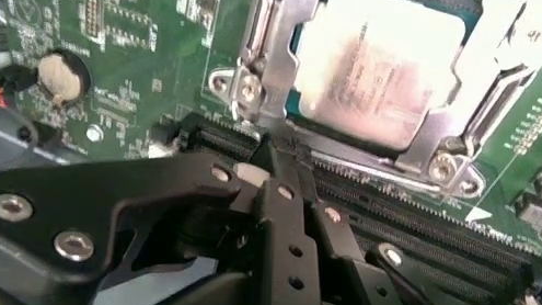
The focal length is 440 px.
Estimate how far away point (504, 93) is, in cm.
12.5
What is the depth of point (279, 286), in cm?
7.9
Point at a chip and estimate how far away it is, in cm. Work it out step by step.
Pixel: (377, 52)
Endpoints: (299, 41), (450, 92)
Apparent size = sqrt((450 - 299)^2 + (92 - 41)^2) = 159 px
Physical size: about 4.8 cm
Distance from the camera = focal length * physical size / apparent size = 440 * 4.8 / 159 = 13.3 cm
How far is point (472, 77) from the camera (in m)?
0.124
